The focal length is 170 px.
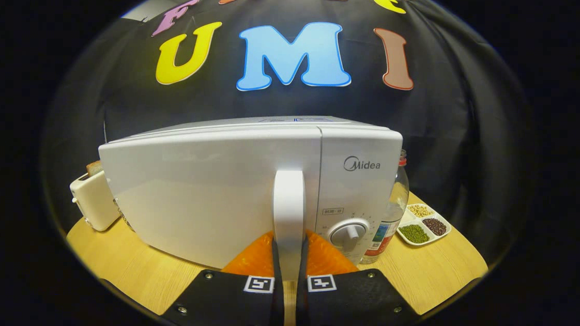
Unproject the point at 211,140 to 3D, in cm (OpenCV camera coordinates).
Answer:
(-5.6, -1.8, 11.1)

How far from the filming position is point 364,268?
0.652 feet

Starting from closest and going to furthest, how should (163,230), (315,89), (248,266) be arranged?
(248,266) → (163,230) → (315,89)

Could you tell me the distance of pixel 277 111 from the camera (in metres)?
0.482

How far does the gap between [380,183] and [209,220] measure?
0.505 feet

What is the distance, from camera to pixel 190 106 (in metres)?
0.484

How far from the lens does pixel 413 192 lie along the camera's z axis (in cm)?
49.8

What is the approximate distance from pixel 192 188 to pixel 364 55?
23.02 inches

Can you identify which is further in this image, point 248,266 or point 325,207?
point 325,207

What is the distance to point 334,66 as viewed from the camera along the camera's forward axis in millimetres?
415

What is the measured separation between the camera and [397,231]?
0.269 meters

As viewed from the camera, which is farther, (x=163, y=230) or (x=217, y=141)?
(x=163, y=230)

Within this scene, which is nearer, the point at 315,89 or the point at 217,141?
the point at 217,141

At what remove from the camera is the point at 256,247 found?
103 millimetres

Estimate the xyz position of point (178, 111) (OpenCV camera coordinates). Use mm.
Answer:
(-402, -212, 487)

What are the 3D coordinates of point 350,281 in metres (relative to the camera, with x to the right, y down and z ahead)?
(0.030, 0.067, 0.059)

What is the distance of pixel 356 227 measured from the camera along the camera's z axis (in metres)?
0.134

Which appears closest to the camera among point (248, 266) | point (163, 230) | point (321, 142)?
point (248, 266)

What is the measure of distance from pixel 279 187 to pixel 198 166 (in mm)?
67

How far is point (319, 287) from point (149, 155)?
0.174 m

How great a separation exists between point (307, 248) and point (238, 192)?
0.230 feet

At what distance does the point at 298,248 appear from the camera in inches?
4.47

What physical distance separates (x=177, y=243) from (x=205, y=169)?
0.483ft
